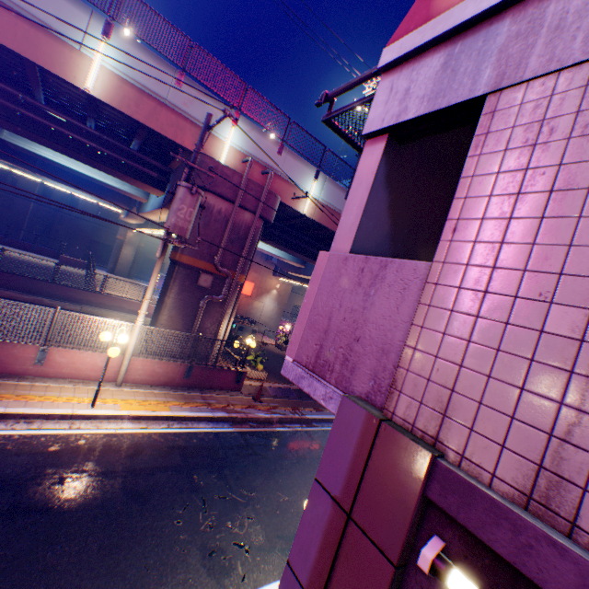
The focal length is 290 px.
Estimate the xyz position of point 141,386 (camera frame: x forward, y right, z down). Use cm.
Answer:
(1068, -556, 335)

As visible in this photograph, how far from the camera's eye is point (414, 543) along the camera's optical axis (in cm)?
150

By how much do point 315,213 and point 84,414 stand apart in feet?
44.1

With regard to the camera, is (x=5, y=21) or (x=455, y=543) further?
(x=5, y=21)

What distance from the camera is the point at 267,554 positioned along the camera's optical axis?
5.96 meters

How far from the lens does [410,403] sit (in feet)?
5.65

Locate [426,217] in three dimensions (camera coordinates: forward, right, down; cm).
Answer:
(308, 138, -80)

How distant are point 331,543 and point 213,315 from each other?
40.8 ft

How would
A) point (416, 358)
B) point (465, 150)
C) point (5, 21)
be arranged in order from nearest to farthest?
point (416, 358)
point (465, 150)
point (5, 21)

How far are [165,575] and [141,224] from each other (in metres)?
31.1

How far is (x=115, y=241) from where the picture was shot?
153ft

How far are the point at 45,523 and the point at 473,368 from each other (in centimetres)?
734

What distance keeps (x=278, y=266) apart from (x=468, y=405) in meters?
30.4

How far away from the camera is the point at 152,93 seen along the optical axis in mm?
11242

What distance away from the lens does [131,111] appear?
36.0 ft

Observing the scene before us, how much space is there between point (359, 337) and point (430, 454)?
2.91 feet

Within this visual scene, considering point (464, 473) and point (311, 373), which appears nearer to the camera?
point (464, 473)

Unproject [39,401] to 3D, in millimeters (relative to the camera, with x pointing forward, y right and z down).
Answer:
(7996, -6934, 2911)

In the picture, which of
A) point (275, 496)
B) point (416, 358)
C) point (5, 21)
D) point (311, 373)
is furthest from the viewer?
point (5, 21)

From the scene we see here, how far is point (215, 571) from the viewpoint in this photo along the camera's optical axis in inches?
208

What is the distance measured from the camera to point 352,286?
2.38 m

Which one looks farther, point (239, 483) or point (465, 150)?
point (239, 483)

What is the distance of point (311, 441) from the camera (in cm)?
1144
